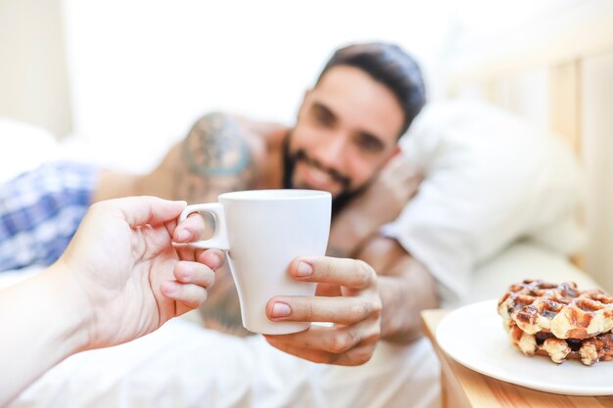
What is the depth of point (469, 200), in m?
0.652
